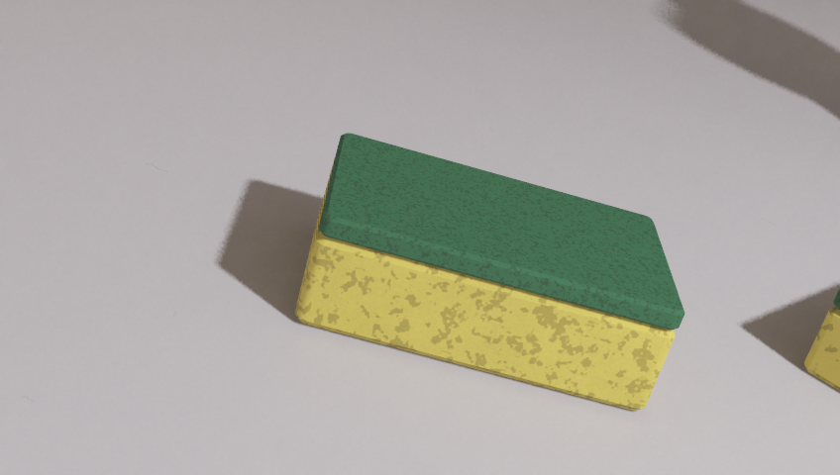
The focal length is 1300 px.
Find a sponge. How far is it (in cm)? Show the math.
Pixel: (490, 274)
Opposite edges: (316, 225), (679, 324)
Size in pixels = √((679 - 316)² + (324 - 225)²) = 376 px
Actual size ≈ 9.6 cm
Depth = focal length · actual size / size in pixels = 1300 · 9.6 / 376 = 33.2 cm
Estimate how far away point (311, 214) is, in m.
0.399
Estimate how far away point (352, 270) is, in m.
0.328
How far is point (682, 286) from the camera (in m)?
0.431
